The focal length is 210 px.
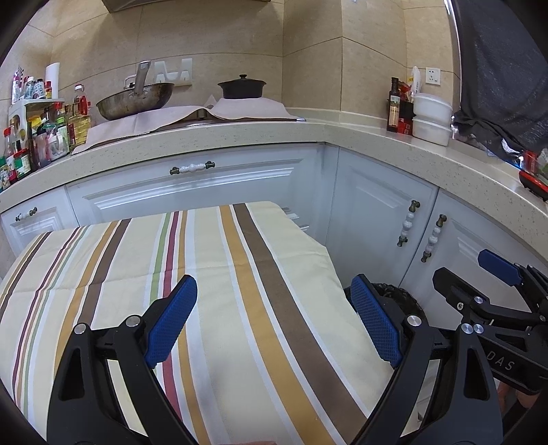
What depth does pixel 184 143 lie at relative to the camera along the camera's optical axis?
1.505ft

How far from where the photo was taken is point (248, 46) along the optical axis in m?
0.821

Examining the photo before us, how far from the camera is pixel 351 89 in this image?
65.5 cm

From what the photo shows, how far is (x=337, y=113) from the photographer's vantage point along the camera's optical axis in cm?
68.4

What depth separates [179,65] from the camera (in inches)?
27.39

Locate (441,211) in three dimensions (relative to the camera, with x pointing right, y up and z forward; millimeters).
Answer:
(350, 21, 343)

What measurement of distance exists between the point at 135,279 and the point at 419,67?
4.218 ft

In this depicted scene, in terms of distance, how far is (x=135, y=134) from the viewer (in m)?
0.428

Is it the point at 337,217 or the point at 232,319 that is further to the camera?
the point at 337,217

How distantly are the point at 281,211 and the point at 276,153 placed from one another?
213 mm

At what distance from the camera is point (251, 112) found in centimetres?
61.2

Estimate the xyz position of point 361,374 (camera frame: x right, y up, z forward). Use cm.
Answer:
(8.9, -15.7, 16.1)

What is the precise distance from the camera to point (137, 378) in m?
0.041

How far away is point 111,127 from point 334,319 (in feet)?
2.511

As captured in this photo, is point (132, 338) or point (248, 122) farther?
point (248, 122)

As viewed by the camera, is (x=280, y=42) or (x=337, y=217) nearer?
(x=337, y=217)

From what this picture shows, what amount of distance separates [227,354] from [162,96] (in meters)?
0.768
